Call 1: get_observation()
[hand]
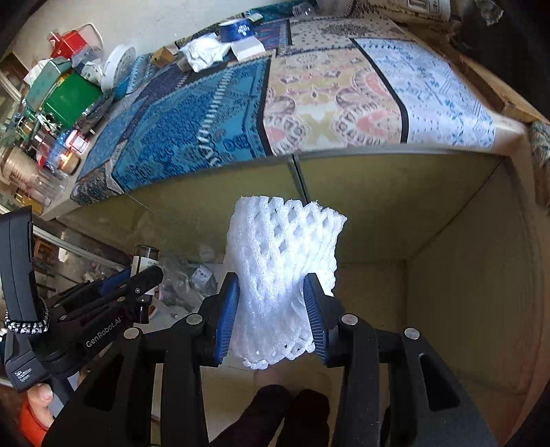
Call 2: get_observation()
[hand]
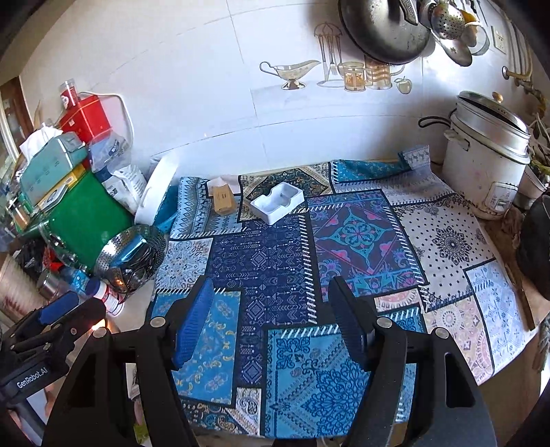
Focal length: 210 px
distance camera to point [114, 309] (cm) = 34.0
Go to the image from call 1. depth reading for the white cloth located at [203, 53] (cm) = 27.2
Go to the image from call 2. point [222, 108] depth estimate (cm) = 42.5
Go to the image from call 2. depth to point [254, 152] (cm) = 50.3
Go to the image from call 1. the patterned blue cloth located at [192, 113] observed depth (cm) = 22.9
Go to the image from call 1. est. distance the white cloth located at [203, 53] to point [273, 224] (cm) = 36.1
